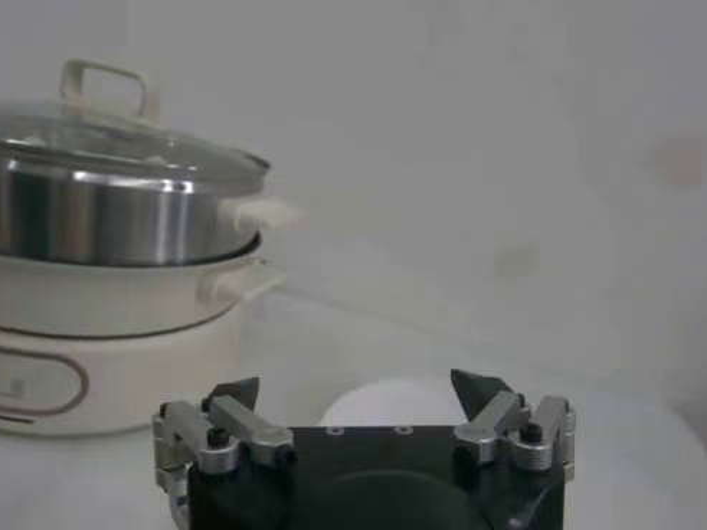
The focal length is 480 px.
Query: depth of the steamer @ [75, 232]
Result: Estimated at 307 mm.
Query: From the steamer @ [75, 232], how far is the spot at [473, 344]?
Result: Around 563 mm, point to point.
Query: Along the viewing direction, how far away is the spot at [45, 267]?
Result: Maybe 305 mm.
